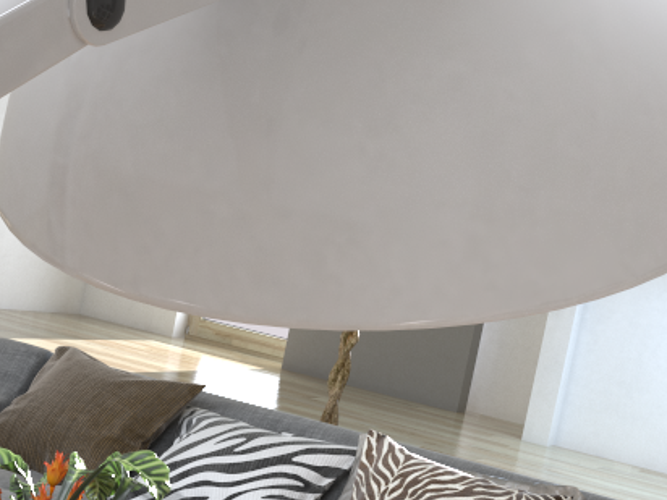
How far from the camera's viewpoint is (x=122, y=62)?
26 centimetres

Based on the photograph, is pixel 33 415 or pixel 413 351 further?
pixel 413 351

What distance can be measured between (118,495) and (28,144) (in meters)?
2.07

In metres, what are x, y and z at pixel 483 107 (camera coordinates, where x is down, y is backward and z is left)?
(-0.02, -0.24, -0.03)

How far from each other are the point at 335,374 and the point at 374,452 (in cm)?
86

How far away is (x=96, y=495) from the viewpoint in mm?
2342

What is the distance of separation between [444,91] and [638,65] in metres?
0.04

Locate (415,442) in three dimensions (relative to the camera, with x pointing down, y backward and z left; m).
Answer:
(1.22, -9.07, -0.51)

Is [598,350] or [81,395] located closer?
[81,395]

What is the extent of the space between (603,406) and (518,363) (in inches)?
51.7

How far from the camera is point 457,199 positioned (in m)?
0.24

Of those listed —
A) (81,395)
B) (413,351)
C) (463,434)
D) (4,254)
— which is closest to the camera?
(81,395)

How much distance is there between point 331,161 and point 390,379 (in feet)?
37.4

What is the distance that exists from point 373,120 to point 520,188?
0.09 feet

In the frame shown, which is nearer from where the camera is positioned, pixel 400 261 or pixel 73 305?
pixel 400 261

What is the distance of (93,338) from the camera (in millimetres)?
11480

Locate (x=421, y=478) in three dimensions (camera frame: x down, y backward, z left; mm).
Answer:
(541, -3387, -207)

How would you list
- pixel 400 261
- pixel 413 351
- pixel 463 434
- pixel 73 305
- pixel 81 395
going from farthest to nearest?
pixel 73 305 > pixel 413 351 > pixel 463 434 > pixel 81 395 > pixel 400 261

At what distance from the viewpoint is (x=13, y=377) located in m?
4.31

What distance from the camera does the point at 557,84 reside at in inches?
9.8

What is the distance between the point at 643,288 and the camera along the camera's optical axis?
10.2m

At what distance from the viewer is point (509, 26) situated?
25 centimetres

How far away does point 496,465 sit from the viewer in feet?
28.7
